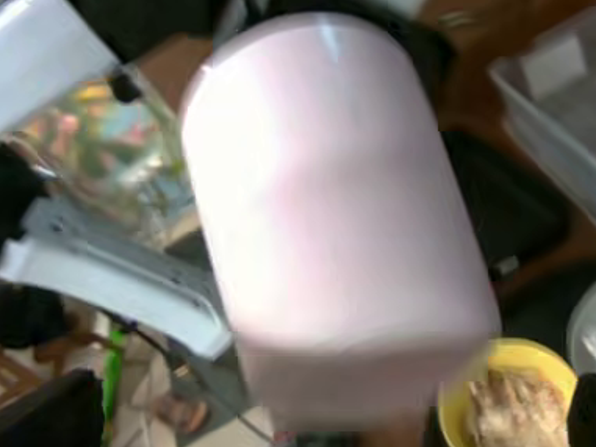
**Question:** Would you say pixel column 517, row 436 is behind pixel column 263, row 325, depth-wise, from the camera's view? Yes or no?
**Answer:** yes

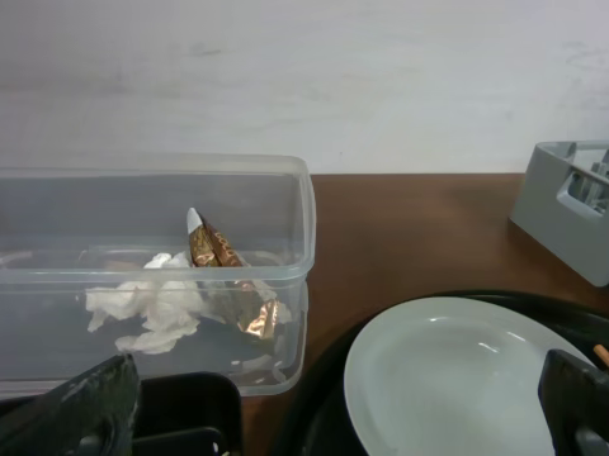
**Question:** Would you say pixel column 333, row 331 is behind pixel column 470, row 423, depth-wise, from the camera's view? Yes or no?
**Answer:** yes

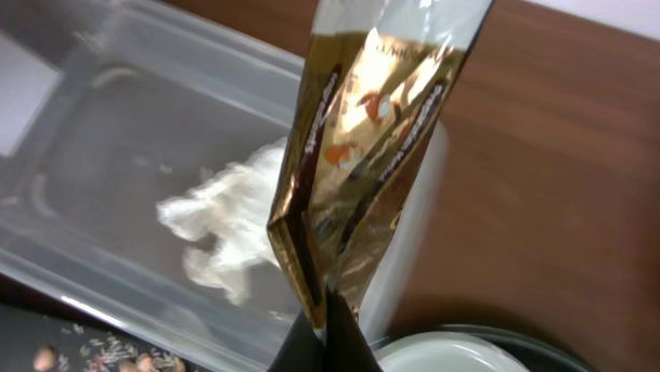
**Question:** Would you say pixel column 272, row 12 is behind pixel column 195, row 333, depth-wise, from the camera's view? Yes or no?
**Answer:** yes

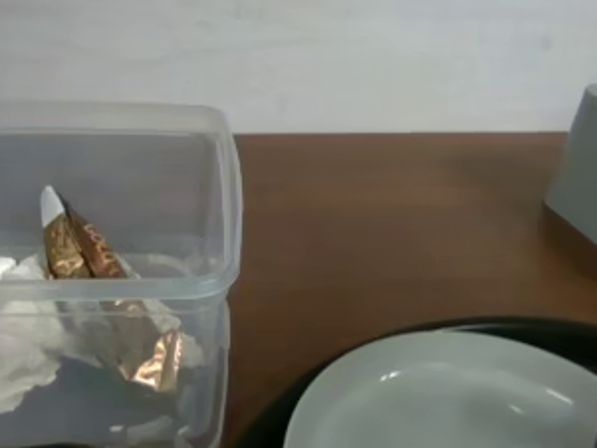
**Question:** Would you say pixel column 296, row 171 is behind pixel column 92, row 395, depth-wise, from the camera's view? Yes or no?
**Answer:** yes

